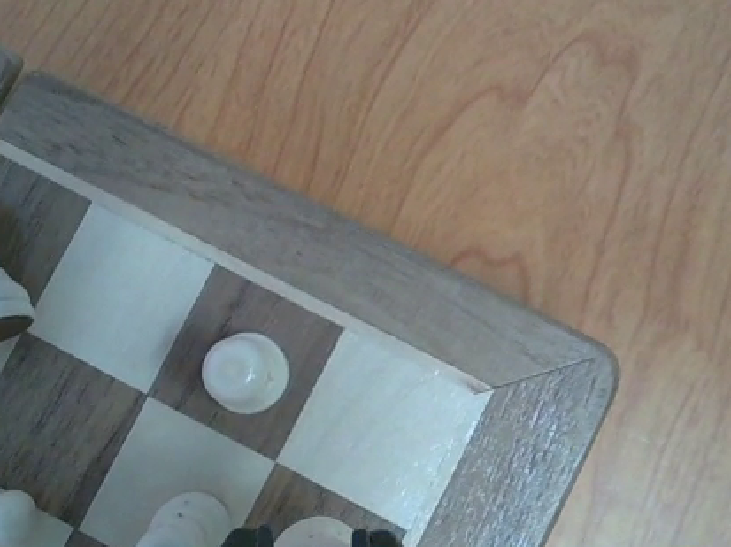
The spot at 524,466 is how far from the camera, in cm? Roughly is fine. 14 cm
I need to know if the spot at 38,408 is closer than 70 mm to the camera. No
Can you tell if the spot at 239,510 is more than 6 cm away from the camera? Yes
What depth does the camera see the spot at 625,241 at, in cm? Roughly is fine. 17 cm
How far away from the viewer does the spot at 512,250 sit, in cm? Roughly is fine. 17 cm
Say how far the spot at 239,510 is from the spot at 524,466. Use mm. 58 mm
